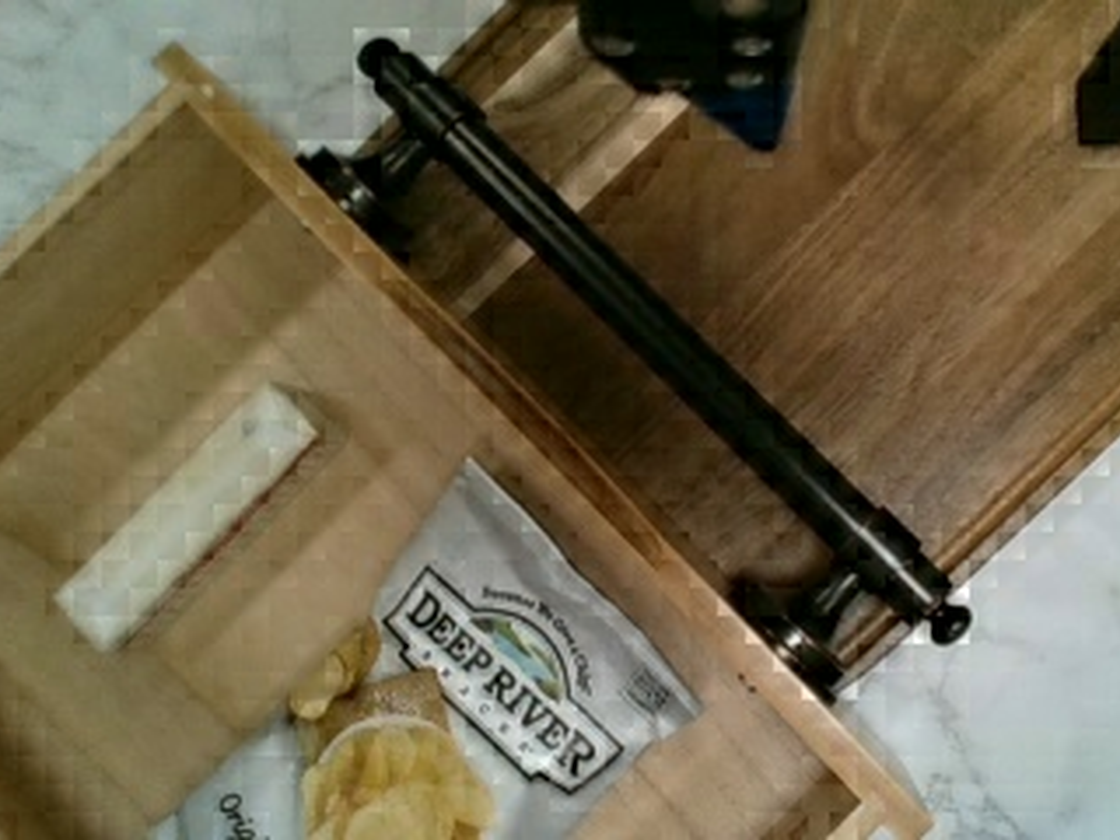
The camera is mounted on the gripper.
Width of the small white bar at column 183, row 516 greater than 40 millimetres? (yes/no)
No.
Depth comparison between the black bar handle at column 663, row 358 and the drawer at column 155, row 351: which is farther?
The drawer.
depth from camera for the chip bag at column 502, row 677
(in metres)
~0.39 metres.
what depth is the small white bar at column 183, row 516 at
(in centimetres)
~40 centimetres.
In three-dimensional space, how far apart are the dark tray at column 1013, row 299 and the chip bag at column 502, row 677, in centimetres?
~25 centimetres.
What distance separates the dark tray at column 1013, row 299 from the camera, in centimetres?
~44 centimetres.
